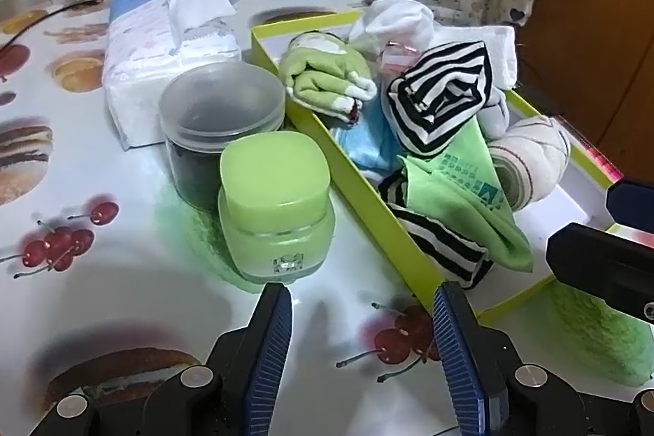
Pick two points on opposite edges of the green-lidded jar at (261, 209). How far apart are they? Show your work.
Physical size ≈ 5.1 cm
Opposite edges: (218, 215), (332, 201)
Apparent size = sqrt((332 - 218)^2 + (215 - 201)^2) = 115 px
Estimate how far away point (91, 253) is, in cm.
20.4
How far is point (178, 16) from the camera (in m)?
0.24
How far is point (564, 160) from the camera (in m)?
0.25
